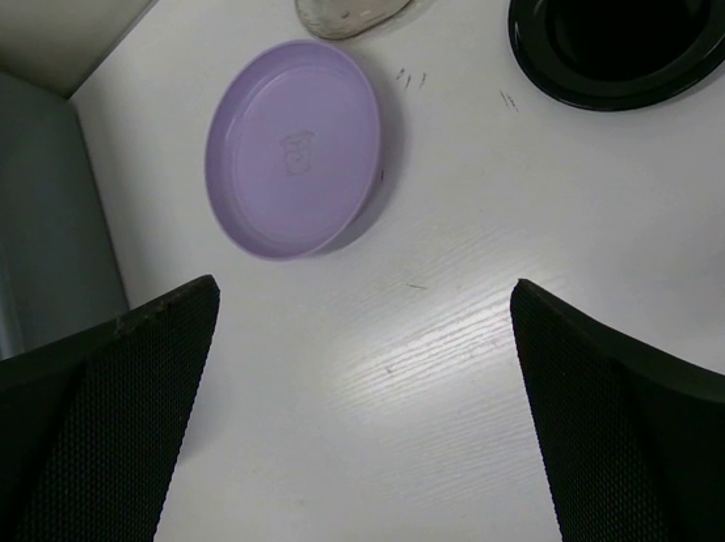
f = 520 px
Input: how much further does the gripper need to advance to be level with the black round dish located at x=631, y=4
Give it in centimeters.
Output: 25.2 cm
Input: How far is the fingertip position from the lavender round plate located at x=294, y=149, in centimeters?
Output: 35.3 cm
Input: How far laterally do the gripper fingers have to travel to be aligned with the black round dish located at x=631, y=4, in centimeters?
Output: 17.0 cm right
